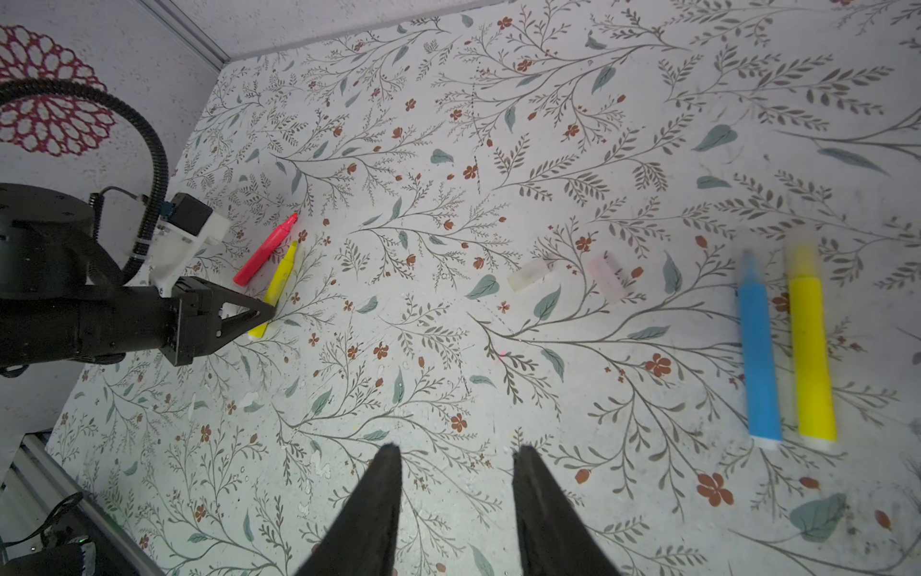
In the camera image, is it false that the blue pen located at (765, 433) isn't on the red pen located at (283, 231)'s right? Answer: yes
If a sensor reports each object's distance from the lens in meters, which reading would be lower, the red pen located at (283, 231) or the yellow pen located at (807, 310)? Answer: the yellow pen
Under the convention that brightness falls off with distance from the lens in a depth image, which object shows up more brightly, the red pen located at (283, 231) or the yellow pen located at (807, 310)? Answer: the yellow pen
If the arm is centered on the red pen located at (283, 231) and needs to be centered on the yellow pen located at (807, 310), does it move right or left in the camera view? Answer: right
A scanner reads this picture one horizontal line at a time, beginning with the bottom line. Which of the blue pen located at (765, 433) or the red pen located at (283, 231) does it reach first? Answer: the blue pen
